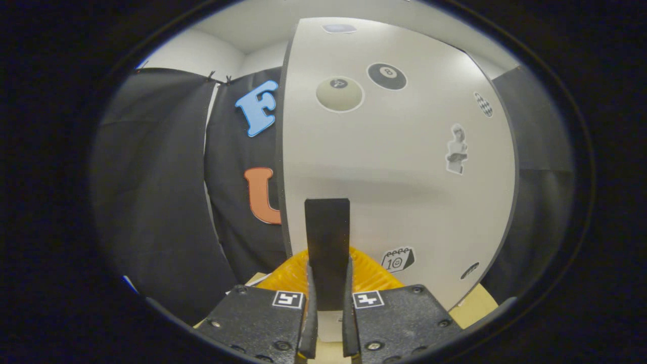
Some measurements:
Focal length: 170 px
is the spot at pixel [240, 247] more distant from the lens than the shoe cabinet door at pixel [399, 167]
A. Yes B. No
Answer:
A
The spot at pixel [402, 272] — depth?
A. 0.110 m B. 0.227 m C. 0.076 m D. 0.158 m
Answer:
D
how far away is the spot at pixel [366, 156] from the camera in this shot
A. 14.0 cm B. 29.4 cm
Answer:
A
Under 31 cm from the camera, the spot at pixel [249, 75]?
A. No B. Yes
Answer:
A
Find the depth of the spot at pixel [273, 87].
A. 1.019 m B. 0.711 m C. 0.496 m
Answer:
B
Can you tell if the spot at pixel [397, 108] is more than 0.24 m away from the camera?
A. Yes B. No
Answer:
B
